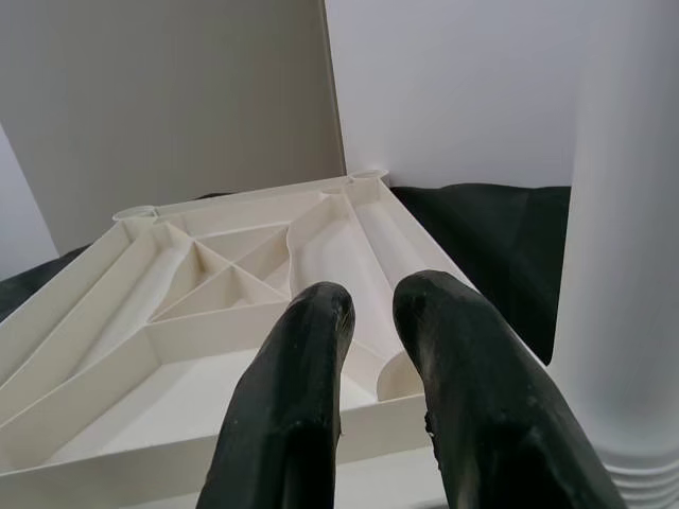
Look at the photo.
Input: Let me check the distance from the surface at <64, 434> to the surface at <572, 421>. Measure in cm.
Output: 26.5 cm
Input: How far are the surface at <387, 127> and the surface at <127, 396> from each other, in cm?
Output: 43.5 cm
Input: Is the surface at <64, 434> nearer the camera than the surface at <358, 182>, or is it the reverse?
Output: The surface at <64, 434>
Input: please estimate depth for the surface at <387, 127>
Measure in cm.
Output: 56.3 cm
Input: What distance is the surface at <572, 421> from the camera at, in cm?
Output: 6.5 cm
